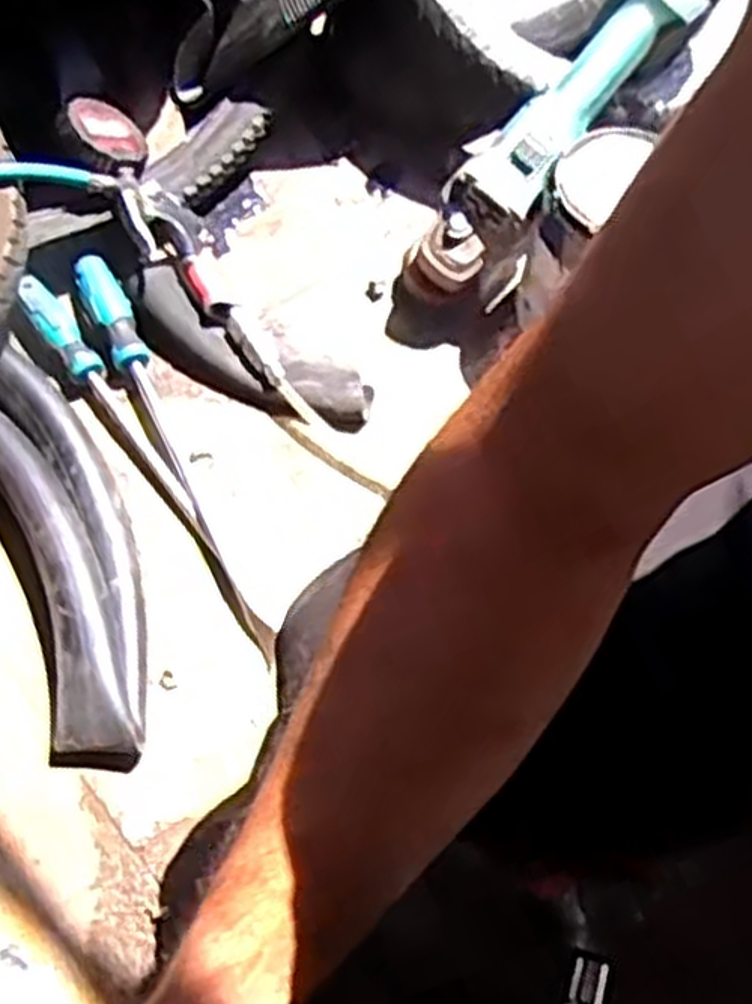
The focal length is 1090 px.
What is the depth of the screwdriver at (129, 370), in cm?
81.5
